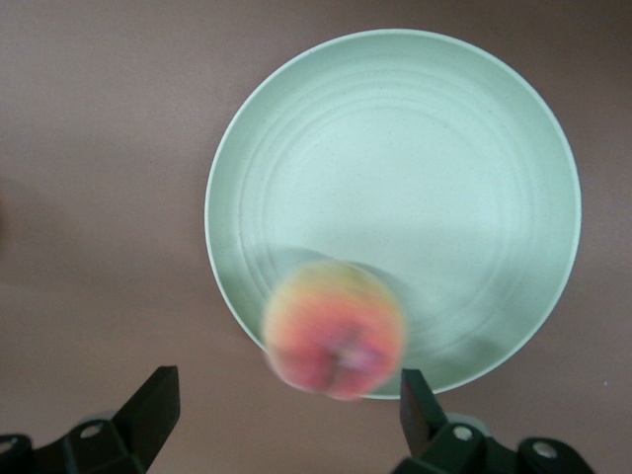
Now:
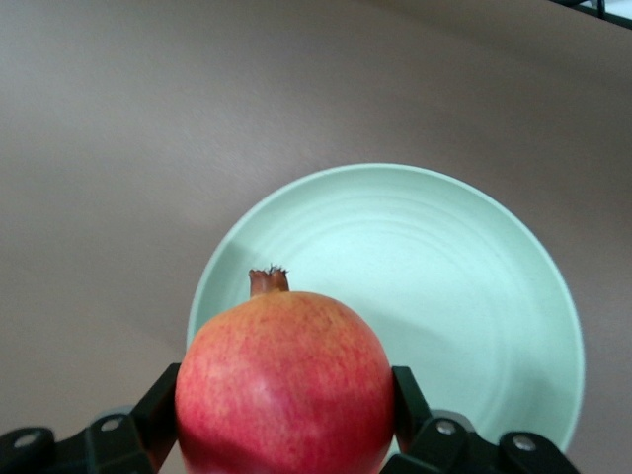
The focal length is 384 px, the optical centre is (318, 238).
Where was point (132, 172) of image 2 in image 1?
[116, 92]
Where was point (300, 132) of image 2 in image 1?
[279, 22]
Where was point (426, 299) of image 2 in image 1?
[426, 170]
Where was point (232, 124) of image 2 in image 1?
[208, 25]
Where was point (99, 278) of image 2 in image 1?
[105, 206]
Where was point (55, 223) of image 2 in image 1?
[50, 159]
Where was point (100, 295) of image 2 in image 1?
[110, 222]
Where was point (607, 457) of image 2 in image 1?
[605, 287]
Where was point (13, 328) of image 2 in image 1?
[33, 268]
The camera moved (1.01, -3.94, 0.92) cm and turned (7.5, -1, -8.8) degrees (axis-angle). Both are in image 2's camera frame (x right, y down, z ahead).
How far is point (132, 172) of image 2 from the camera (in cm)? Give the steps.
Match in image 1: (116, 92)
Lens distortion: small
With the camera's turn undone = (116, 92) rotated by (-7.5, 1, 8.8) degrees = (153, 121)
Shift in y = 121 - 172 = -51 px
Pixels from centre = 121 - 238 = -117 px
Depth = (focal length * move down - pixels from centre * move ahead) / shift = (384 * (-3.94) - (-117) * 0.92) / (-51) = (-1512.96 - (-107.64)) / (-51) = -1405.32 / (-51) = 27.6 cm
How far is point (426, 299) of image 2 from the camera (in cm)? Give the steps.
Match in image 1: (426, 170)
Lens distortion: small
With the camera's turn undone = (426, 170) rotated by (-7.5, 1, 8.8) degrees = (437, 238)
Shift in y = 238 - 299 = -61 px
Pixels from centre = 238 - 238 = 0 px
Depth = (focal length * move down - pixels from centre * move ahead) / shift = (384 * (-3.94) - 0 * 0.92) / (-61) = (-1512.96 - 0) / (-61) = -1512.96 / (-61) = 24.8 cm
